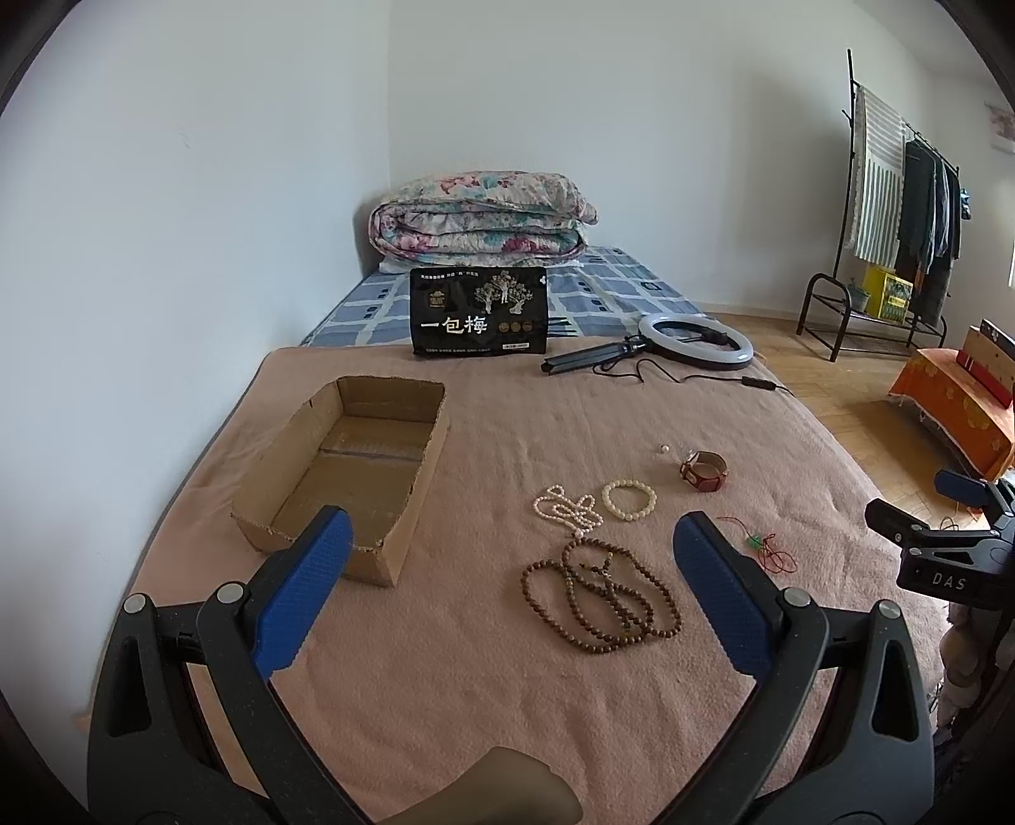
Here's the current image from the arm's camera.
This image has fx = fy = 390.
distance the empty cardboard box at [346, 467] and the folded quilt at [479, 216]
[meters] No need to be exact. about 1.00 m
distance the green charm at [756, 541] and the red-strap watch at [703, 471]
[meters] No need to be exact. about 0.12 m
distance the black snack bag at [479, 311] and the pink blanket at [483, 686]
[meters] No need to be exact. about 0.56 m
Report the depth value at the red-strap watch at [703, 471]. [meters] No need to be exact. about 0.43 m
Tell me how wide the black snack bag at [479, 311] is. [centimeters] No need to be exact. about 15 cm
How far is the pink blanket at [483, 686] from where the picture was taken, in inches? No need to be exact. about 9 in
